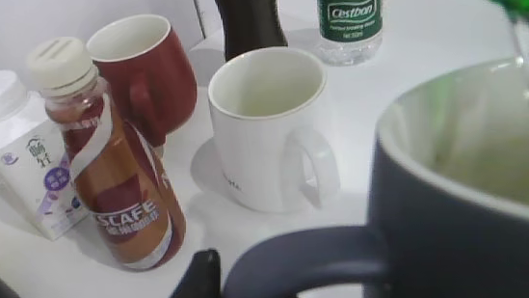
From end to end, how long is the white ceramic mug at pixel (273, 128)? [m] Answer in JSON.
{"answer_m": 0.119}
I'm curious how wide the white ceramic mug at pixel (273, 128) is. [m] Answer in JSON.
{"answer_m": 0.076}
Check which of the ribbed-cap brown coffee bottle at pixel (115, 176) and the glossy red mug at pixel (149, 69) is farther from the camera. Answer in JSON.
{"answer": "glossy red mug"}
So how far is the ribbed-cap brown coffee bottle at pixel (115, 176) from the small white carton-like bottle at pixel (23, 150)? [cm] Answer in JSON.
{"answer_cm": 8.9}
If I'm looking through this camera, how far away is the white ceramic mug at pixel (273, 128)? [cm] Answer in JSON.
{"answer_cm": 29.2}
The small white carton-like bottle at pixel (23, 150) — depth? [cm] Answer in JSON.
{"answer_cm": 32.5}
